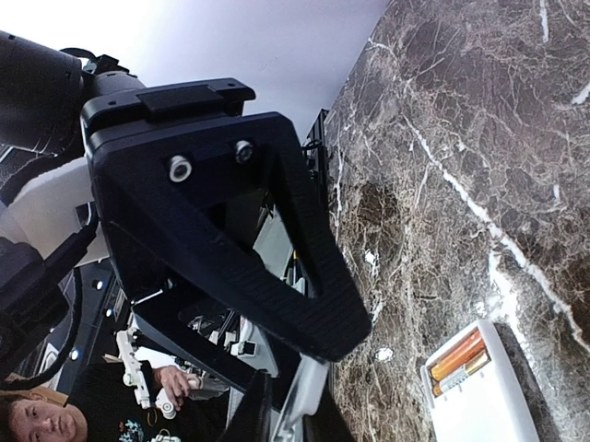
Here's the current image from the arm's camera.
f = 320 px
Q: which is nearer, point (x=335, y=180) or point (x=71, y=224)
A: point (x=71, y=224)
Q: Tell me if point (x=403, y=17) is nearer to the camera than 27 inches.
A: yes
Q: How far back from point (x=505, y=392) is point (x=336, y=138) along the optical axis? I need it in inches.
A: about 15.4 inches
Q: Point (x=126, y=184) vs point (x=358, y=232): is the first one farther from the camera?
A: no
